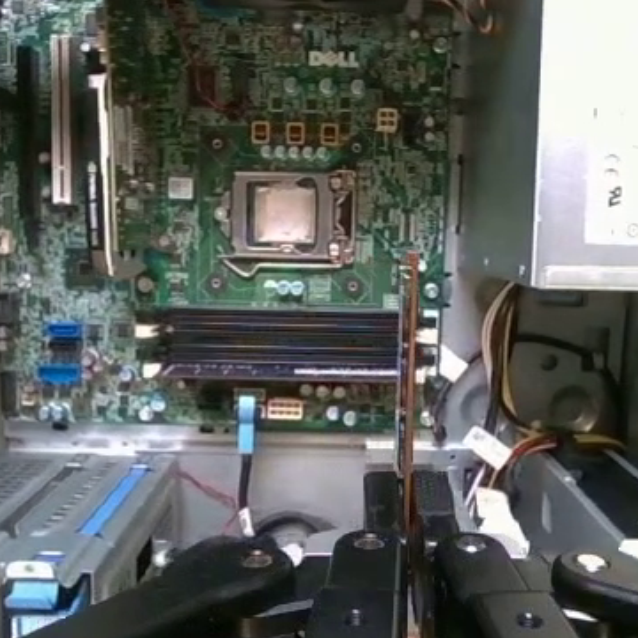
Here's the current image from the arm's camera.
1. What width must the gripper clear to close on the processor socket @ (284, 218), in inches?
2.0
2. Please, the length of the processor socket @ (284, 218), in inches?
2.9
